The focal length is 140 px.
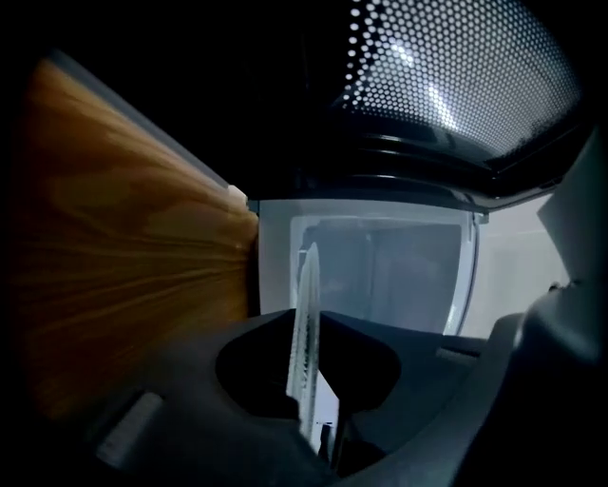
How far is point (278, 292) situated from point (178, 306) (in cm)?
7.9

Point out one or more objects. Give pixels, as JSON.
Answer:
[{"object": "plate", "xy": [306, 286]}]

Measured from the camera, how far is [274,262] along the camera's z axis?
0.12 m

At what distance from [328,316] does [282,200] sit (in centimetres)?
9.2

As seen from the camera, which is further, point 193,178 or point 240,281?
point 240,281

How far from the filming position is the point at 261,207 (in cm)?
11.2

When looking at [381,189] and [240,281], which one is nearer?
[381,189]

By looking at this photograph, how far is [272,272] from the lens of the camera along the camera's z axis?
120 millimetres

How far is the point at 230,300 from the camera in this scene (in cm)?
10.6

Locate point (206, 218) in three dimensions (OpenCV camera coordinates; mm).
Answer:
(-61, -15, 80)

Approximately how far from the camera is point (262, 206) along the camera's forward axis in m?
0.11

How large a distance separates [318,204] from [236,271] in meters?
0.09

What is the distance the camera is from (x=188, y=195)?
6.3cm

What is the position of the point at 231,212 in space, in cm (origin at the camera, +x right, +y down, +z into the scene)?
(-5.7, -2.3, 10.4)

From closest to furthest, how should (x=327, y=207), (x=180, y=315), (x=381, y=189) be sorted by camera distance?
(x=180, y=315) → (x=381, y=189) → (x=327, y=207)

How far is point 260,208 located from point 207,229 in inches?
1.78

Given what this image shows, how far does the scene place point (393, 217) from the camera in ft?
0.39

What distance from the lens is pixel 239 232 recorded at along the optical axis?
0.388 feet
